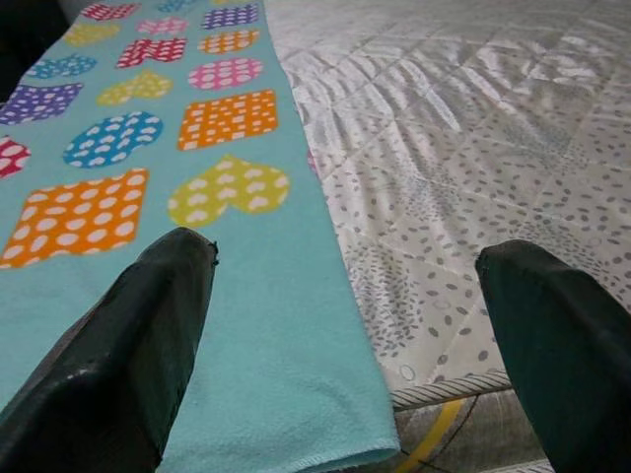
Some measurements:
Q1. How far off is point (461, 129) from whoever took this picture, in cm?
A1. Point (461, 129) sits about 47.6 cm away.

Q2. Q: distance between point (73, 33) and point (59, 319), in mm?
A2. Looks like 876 mm.

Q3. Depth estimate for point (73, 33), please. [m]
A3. About 0.925 m.

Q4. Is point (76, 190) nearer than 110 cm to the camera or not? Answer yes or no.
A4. Yes

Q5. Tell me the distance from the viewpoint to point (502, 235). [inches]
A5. Roughly 13.6 in from the viewpoint.

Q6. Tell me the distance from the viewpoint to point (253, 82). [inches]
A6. I'd say 25.5 in.

